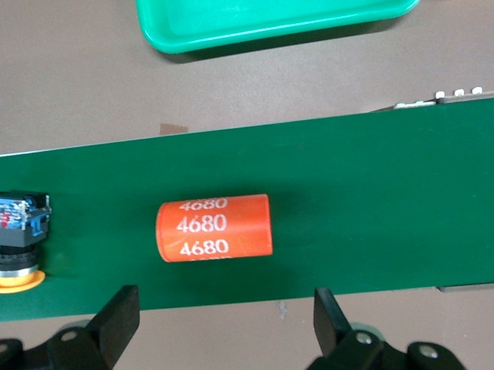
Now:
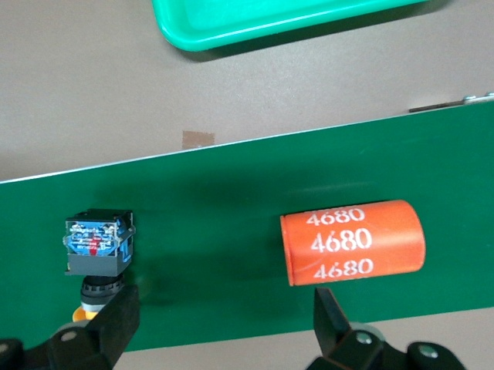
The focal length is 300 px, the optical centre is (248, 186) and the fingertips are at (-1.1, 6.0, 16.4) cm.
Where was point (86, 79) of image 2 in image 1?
[78, 73]
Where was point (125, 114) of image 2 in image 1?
[110, 106]
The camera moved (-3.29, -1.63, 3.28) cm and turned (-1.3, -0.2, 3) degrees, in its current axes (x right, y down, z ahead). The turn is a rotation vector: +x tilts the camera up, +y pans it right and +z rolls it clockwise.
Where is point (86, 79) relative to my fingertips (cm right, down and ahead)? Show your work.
Match in image 1: (78, 73)
Lens distortion: small, but the parallax is too slight for a reliable depth
Depth by eye ≈ 26.6 cm
Right of the camera ≈ -14.6 cm
Down from the camera ≈ -9.7 cm
Offset = (right, down, depth) - fingertips = (-14.6, -9.7, 26.6) - (-1.1, 6.0, 16.4) = (-13.5, -15.7, 10.2) cm
If I closed now, would that point be between the fingertips? no
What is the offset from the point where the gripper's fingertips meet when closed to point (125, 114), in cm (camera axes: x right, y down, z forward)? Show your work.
Match in image 1: (110, 106)
Lens distortion: small
Corrected for the turn = (110, 106) rotated by (1.3, 0.2, -3) degrees = (106, 106)
Parallax in x = 106 - 125 = -19 px
Pixels from centre = 106 - 248 = -142 px
Depth = (focal length · move right - pixels from centre · move ahead) / parallax = (300 · (-3.29) - (-142) · 3.28) / (-19) = (-987 - (-465.76)) / (-19) = -521.24 / (-19) = 27.4 cm
Right of the camera ≈ -11.4 cm
Down from the camera ≈ -6.6 cm
Offset = (right, down, depth) - fingertips = (-11.4, -6.6, 27.4) - (-1.1, 6.0, 16.4) = (-10.3, -12.6, 11.0) cm
If I closed now, would that point be between the fingertips? no
